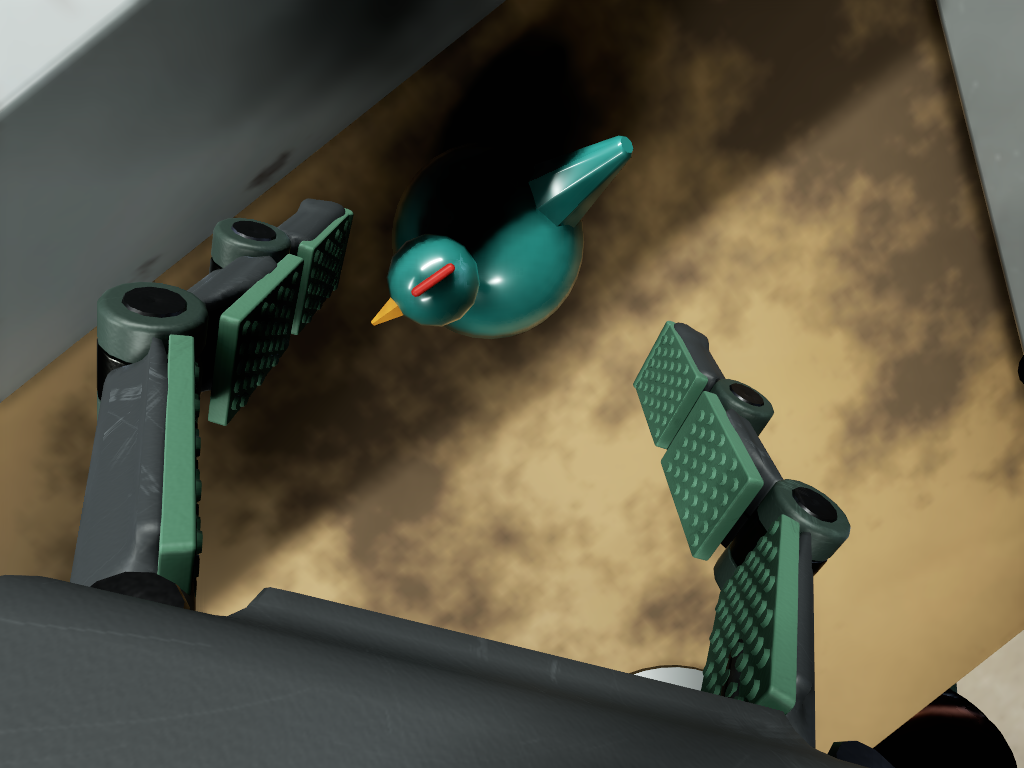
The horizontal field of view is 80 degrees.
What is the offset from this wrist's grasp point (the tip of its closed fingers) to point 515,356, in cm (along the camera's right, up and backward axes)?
(0.4, -0.3, -11.8)

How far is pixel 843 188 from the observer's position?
0.294 m

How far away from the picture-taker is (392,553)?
0.970 feet

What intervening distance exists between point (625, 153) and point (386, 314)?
9.6 centimetres

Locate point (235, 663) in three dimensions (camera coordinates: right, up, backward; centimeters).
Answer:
(-1.8, -1.9, -4.1)

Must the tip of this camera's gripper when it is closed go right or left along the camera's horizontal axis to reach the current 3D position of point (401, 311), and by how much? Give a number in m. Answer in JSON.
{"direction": "left", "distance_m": 0.035}

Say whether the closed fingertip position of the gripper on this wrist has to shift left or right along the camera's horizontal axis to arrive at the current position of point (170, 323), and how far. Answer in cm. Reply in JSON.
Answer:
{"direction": "left", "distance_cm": 5.1}

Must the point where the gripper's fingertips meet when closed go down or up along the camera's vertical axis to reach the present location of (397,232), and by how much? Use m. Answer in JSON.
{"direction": "up", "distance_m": 0.043}

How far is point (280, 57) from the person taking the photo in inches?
6.73

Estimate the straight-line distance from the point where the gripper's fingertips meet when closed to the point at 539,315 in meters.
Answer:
0.076

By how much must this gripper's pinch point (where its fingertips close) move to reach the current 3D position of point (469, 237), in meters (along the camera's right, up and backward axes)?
(-0.012, 0.036, -0.050)

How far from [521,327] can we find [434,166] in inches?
2.74

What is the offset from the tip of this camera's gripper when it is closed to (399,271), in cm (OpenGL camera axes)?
(-3.4, 2.0, -2.9)

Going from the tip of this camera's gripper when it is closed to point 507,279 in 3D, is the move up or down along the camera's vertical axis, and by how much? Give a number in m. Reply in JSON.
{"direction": "up", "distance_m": 0.022}

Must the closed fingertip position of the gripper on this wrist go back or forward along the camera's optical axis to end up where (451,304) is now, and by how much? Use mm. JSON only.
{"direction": "forward", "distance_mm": 31}

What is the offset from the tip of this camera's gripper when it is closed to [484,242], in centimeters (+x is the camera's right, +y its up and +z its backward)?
(-0.7, 3.5, -5.0)

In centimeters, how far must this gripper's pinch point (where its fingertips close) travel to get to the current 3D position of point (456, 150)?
9.7

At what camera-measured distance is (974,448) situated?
32.5 cm

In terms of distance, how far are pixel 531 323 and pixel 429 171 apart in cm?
7.0

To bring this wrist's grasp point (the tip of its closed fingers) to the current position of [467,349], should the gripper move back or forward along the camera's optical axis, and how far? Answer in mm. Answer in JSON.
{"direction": "forward", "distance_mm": 115}
